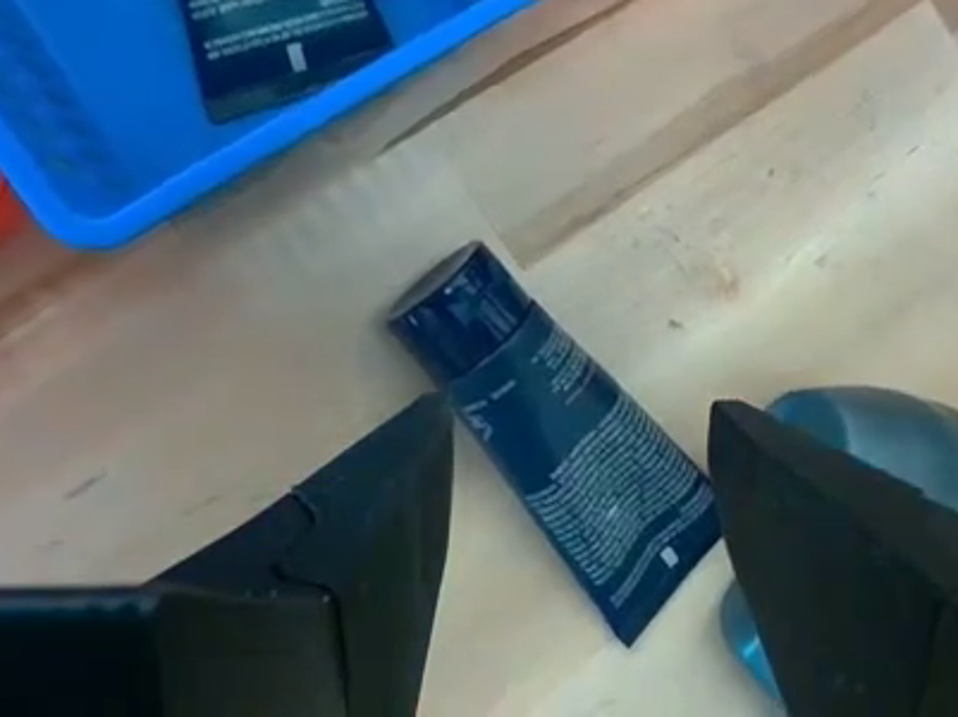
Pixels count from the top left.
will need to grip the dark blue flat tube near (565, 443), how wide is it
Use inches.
1.4

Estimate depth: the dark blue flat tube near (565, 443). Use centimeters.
17.4

